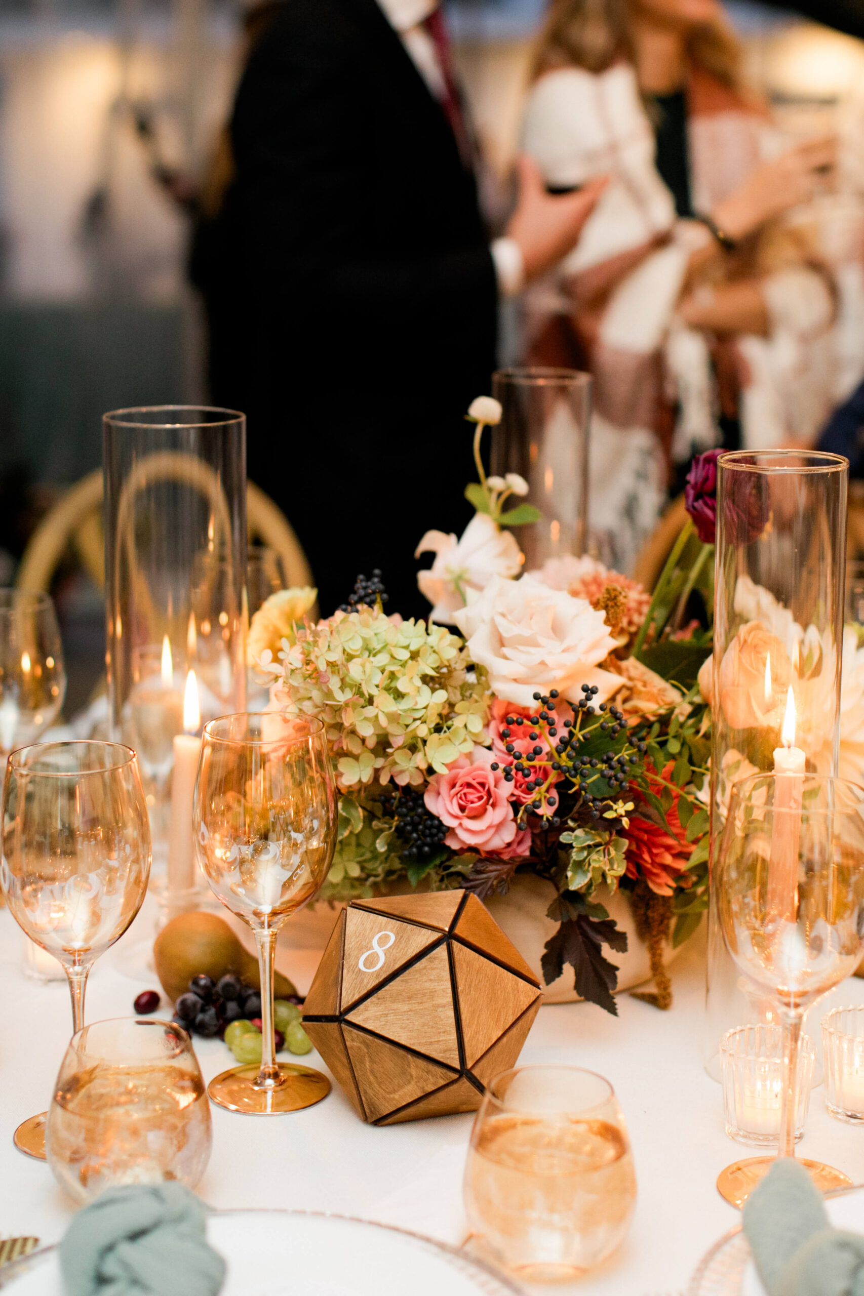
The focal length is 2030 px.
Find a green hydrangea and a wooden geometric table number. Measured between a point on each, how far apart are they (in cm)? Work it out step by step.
Green hydrangea: at (386, 696), depth ≈ 113.8 cm
Wooden geometric table number: at (418, 1005), depth ≈ 103.8 cm
Difference in the image plane ≈ 15.6 cm
Depth difference = 113.8 − 103.8 = 10.0 cm
Distance = √(difference in the image plane² + depth difference²) = √(15.6² + 10.0²) = 18.5 cm
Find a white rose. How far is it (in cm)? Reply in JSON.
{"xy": [537, 642], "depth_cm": 114.5}
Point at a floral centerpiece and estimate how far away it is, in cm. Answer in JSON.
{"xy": [523, 729], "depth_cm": 115.2}
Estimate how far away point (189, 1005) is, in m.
1.155
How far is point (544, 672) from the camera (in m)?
1.142
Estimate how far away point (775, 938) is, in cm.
95.7
